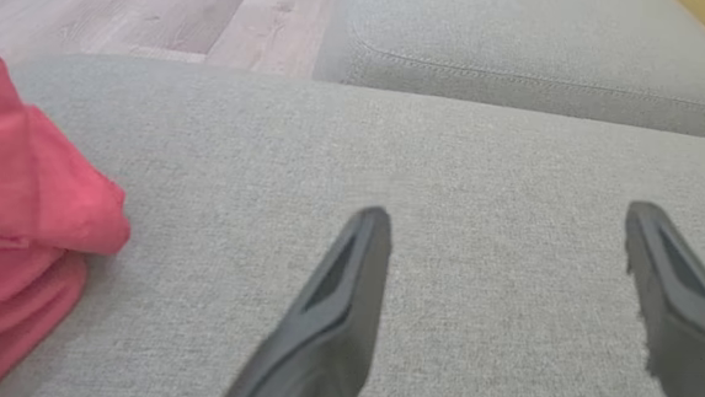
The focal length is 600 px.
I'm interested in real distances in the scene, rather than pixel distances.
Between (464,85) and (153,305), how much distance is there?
0.422 metres

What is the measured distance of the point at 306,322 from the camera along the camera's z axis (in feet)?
0.283

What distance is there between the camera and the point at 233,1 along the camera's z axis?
158.5 centimetres

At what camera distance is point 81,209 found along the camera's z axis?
26.9 cm

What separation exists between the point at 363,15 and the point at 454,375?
52.0cm

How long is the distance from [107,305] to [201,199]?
76 mm

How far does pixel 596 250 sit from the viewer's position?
0.310 m

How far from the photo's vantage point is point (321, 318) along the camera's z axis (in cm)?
8.6

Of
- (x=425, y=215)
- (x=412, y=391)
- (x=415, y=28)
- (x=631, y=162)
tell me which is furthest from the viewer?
(x=415, y=28)

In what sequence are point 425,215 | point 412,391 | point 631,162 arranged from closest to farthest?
1. point 412,391
2. point 425,215
3. point 631,162

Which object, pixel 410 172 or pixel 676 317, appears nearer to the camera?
pixel 676 317

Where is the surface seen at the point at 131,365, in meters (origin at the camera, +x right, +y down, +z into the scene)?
(-0.080, 0.062, 0.252)

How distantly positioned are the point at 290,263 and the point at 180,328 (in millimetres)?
55

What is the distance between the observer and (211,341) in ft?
0.858

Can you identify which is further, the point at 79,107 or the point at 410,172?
the point at 79,107

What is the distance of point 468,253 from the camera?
30.6 cm

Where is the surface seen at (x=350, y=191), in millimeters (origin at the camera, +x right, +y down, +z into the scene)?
(0, -4, 344)

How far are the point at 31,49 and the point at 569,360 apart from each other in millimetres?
1266

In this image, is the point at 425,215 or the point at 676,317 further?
the point at 425,215

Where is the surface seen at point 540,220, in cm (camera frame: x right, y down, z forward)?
(10.6, 1.3, 33.0)

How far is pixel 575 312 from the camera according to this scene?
273 mm

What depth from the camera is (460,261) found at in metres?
0.301
